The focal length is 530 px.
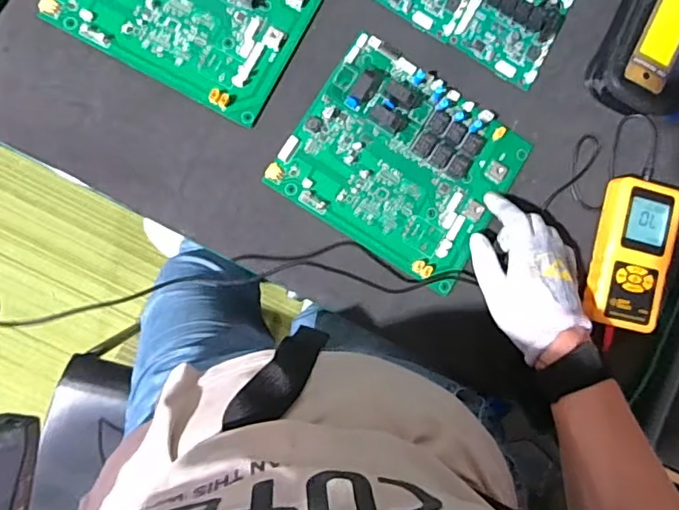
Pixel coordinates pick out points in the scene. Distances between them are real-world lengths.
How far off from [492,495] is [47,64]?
490mm

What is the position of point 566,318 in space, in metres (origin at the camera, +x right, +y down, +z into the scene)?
(0.186, 0.050, 0.429)

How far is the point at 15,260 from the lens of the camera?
128.2 centimetres

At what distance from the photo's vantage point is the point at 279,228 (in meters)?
0.487

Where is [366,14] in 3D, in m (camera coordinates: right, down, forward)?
(0.027, -0.231, 0.487)

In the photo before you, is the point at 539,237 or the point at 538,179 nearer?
the point at 539,237

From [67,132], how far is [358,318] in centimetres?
30.3

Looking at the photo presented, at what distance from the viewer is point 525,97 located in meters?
0.504

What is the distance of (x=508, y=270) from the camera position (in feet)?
1.529

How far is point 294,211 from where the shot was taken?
485mm

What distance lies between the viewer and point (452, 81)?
499 mm

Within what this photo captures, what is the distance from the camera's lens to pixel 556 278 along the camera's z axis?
1.452 feet

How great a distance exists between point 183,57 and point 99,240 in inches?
36.91

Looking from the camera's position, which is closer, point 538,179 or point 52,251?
point 538,179

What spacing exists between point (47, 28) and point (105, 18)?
0.048 meters

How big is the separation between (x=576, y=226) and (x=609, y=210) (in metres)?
0.036

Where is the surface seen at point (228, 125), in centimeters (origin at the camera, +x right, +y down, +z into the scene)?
(-9.9, -11.8, 47.6)

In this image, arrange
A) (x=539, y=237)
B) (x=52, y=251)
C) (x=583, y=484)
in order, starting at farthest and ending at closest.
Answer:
(x=52, y=251) → (x=539, y=237) → (x=583, y=484)

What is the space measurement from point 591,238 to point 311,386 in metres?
0.312

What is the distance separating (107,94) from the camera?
1.537 feet

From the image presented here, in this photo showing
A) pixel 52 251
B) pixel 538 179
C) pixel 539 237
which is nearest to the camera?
pixel 539 237

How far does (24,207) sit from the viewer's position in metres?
1.273
